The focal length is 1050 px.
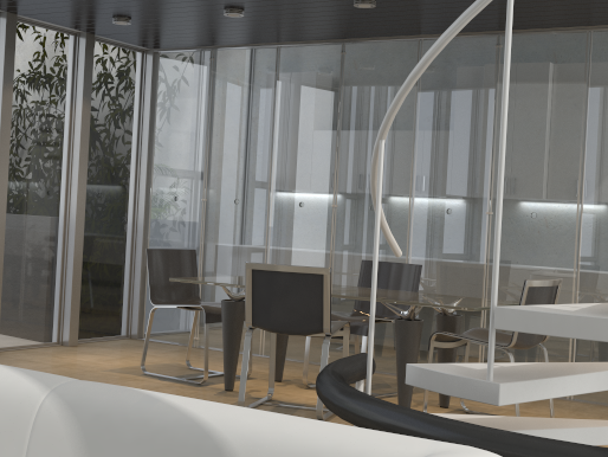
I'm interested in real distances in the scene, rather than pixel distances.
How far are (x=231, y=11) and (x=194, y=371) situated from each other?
2.71m

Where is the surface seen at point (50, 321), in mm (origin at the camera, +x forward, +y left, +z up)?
(8877, 2166, -793)

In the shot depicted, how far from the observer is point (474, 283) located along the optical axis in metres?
8.04

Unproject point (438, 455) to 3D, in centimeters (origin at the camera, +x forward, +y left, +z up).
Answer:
(228, -29, -49)

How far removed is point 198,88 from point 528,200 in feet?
10.6

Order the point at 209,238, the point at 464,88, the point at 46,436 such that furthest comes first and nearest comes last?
the point at 209,238
the point at 464,88
the point at 46,436

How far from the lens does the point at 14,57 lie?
323 inches

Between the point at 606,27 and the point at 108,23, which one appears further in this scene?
the point at 108,23

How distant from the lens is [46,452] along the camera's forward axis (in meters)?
2.77

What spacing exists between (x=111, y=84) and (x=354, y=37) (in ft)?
7.65

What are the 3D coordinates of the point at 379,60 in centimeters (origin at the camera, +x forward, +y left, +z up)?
(851, -61, 136)

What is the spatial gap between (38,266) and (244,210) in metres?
1.83

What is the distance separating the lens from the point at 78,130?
8.92 m

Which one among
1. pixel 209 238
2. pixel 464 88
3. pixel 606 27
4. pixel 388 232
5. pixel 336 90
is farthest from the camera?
pixel 209 238

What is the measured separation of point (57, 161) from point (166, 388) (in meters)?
2.67

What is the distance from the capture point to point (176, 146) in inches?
376

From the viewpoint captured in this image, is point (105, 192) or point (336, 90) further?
point (105, 192)

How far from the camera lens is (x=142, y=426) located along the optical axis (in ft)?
8.70

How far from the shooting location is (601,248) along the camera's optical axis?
7.60m

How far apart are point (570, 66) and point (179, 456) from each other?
591 centimetres

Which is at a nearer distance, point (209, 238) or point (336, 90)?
point (336, 90)

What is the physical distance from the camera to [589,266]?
25.1 ft

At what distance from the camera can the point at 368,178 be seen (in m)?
8.54
